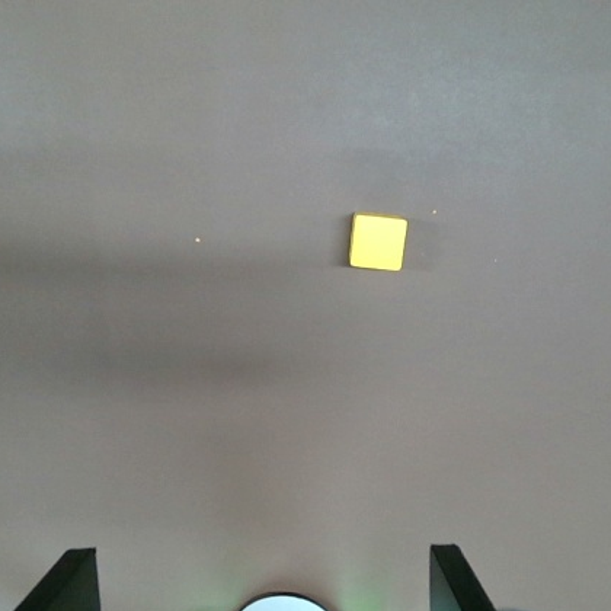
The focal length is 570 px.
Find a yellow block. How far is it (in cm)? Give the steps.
Position in the image: (377, 236)
Edges: (350, 239), (404, 244)
Span in pixels = √((404 − 350)² + (244 − 239)²) = 54 px
Physical span ≈ 5.2 cm
Distance from the camera = focal length × physical span ÷ span in pixels = 570 × 5.2 ÷ 54 = 54.9 cm
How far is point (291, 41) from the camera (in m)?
0.537
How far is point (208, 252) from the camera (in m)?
0.604
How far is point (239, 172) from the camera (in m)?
0.577
